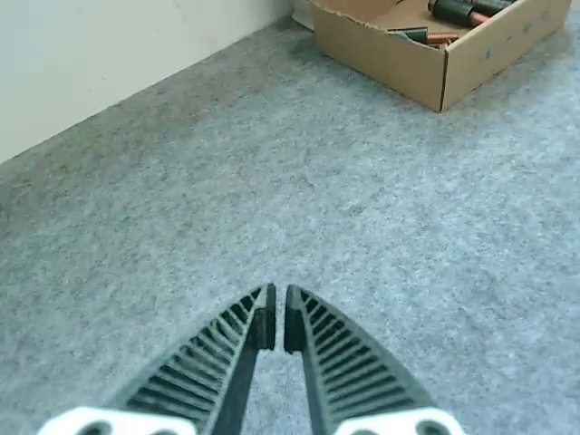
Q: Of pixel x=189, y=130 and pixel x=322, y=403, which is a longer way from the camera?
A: Pixel x=189, y=130.
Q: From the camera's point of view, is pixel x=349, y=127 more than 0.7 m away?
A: No.
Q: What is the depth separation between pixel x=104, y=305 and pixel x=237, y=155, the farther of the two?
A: ~0.064 m.
